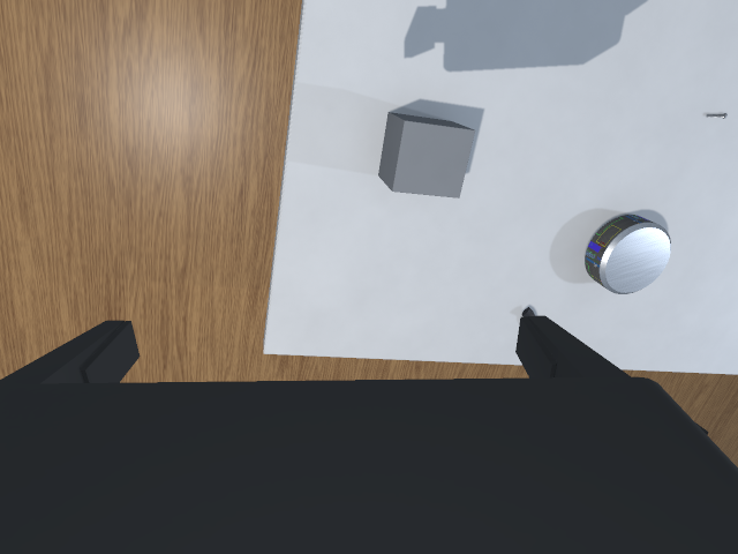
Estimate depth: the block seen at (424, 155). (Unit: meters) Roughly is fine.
The depth is 0.38 meters.
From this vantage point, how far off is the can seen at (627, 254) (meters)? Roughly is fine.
Somewhere near 0.49 meters.
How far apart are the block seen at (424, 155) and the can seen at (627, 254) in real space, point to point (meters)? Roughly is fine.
0.27 meters or so.
